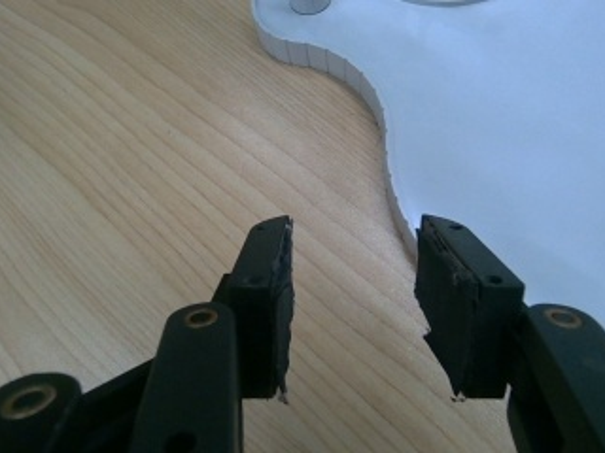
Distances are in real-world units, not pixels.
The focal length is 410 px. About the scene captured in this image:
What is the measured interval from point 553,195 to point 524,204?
0.012m

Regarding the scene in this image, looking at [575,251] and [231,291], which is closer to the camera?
[231,291]

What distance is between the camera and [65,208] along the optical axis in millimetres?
198

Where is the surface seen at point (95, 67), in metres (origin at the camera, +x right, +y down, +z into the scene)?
(-0.110, -0.085, 0.223)

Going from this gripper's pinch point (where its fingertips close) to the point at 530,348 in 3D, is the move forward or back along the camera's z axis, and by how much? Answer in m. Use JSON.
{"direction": "back", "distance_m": 0.047}

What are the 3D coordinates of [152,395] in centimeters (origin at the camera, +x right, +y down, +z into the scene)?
(-1.9, 2.2, 5.4)

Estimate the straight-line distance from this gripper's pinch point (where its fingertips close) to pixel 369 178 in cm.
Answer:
7.2

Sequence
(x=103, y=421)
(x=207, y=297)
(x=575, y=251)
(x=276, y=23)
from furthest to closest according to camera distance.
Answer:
(x=276, y=23) → (x=207, y=297) → (x=575, y=251) → (x=103, y=421)

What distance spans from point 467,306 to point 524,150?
0.377 feet

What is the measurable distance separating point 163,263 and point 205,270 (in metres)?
0.019

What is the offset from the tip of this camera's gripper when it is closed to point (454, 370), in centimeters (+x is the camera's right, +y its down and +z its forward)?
(1.6, 2.2, -3.3)

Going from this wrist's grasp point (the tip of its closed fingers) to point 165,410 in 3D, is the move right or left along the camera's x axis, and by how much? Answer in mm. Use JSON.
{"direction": "left", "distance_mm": 31}

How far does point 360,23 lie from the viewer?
192 millimetres

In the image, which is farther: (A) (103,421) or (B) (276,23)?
(B) (276,23)

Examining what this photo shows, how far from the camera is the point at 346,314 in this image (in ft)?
0.527

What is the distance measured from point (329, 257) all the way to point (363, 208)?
26 millimetres

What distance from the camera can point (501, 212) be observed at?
0.153 metres

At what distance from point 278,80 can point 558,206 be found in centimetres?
13.6

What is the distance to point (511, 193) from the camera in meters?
0.155

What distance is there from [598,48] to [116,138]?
0.737 feet

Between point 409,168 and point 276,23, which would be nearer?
point 409,168

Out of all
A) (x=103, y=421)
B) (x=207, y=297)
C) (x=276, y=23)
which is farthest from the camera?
(x=276, y=23)

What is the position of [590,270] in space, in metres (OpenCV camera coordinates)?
(0.102, 0.016, 0.140)

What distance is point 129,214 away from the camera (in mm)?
191

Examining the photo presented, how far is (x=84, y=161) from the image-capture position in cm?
20.5

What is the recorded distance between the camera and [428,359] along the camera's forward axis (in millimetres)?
150

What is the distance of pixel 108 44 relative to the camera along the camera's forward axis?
0.744 ft
